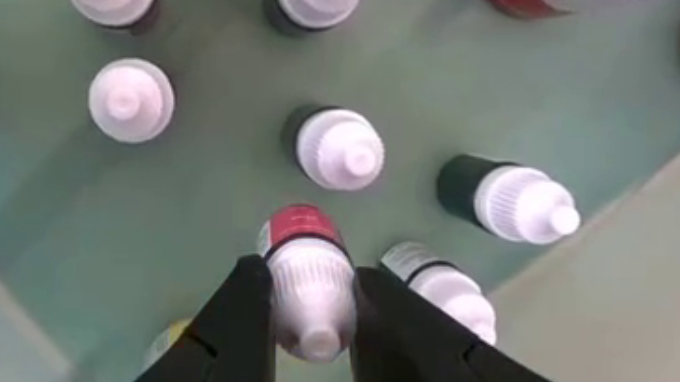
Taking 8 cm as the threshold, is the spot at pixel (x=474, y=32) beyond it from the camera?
Yes
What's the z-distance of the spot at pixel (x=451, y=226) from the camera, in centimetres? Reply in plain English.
17.9 cm from the camera.
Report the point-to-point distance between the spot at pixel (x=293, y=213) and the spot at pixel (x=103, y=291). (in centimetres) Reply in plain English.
About 6.6 cm.
